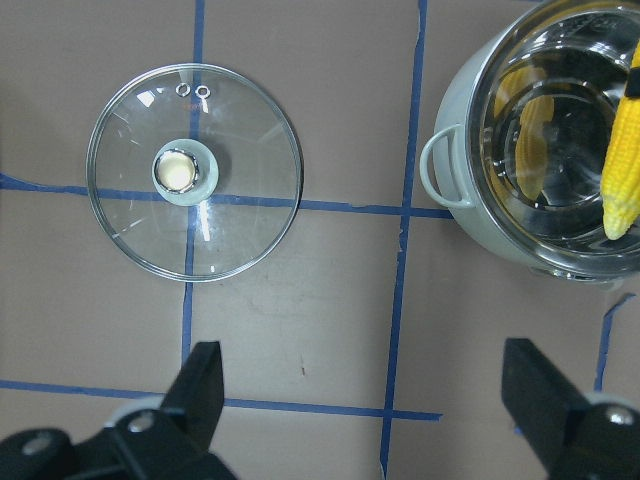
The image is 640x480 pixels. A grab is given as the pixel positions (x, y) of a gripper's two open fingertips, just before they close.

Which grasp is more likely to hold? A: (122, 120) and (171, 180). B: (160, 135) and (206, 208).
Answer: B

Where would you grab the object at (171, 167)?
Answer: [[160, 141], [208, 201]]

